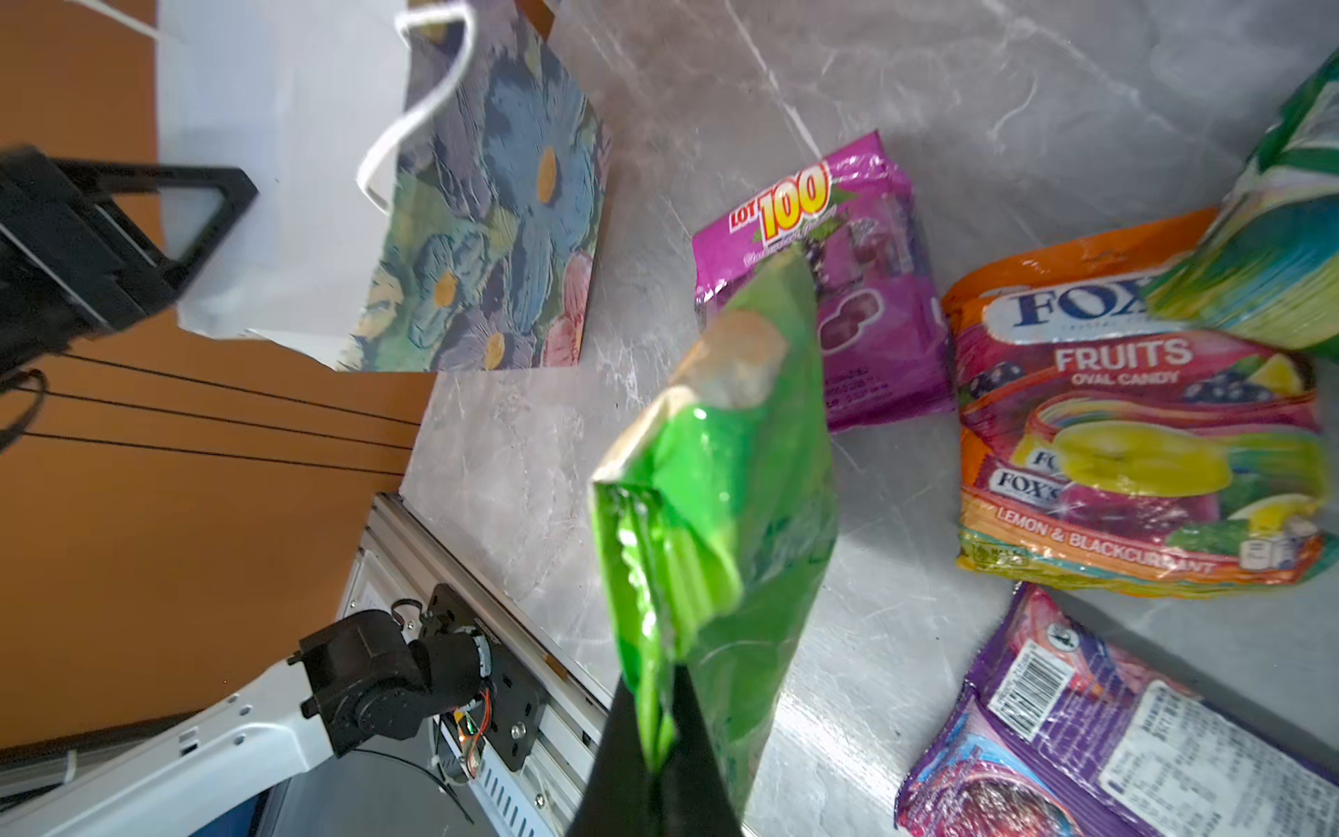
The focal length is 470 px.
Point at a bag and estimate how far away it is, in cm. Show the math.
Pixel: (1146, 463)
Endpoints: (1107, 233), (1154, 595)
Size in pixels = √((1154 - 1107)² + (595 - 233)²) = 365 px
Physical size ≈ 16.1 cm
Depth = focal length × physical size / size in pixels = 470 × 16.1 / 365 = 20.7 cm
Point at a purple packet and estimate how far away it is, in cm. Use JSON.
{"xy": [839, 207], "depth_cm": 27.5}
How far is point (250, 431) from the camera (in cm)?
54.3
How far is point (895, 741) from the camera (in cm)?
26.0
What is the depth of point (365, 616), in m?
0.398
